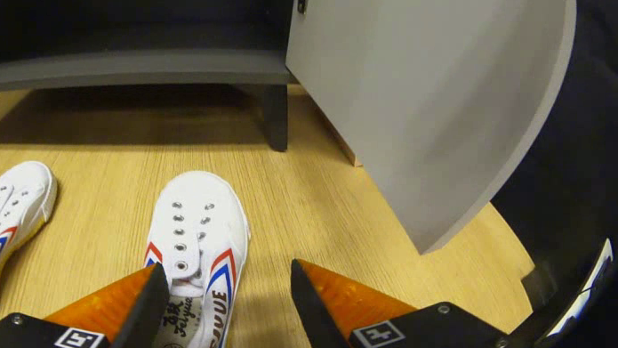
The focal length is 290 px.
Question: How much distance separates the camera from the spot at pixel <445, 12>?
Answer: The depth is 9.9cm.

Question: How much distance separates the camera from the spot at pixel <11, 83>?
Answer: The depth is 16.0cm.

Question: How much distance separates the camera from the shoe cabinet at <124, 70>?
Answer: The depth is 22.6cm.

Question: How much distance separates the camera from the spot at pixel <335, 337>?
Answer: The depth is 8.9cm.

